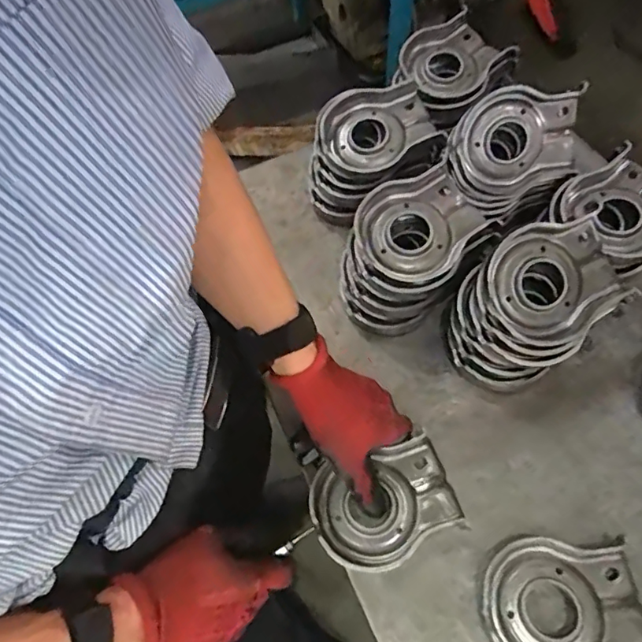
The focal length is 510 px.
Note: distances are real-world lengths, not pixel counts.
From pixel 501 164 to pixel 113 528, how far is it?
502 millimetres

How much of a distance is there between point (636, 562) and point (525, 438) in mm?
129

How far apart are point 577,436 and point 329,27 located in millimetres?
1822

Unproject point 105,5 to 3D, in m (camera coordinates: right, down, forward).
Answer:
(-0.080, -0.117, 0.188)

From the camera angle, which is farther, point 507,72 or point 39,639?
point 507,72

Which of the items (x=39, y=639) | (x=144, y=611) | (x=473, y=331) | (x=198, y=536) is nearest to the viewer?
(x=39, y=639)

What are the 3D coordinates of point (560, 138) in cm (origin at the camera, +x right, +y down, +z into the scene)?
(26.6, -20.3, 56.9)

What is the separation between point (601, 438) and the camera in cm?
50.0

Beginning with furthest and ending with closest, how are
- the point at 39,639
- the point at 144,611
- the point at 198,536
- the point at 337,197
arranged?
the point at 337,197, the point at 198,536, the point at 144,611, the point at 39,639

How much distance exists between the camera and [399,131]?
1.872ft

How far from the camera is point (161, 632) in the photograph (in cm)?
35.1

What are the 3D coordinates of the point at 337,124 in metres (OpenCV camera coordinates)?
(0.018, -0.220, 0.570)

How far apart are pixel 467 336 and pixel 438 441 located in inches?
4.14

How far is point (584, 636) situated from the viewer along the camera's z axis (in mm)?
394

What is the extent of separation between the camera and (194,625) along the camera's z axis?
36.3 cm

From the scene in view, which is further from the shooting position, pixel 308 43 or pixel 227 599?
pixel 308 43

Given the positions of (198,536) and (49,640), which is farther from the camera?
(198,536)

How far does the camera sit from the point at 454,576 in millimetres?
430

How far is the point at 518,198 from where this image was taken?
0.55 metres

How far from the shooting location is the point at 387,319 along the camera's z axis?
0.53m

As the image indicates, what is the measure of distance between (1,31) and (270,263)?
21.0 cm

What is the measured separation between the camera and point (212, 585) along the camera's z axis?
37.3 centimetres

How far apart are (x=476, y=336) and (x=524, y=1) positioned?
201.3cm
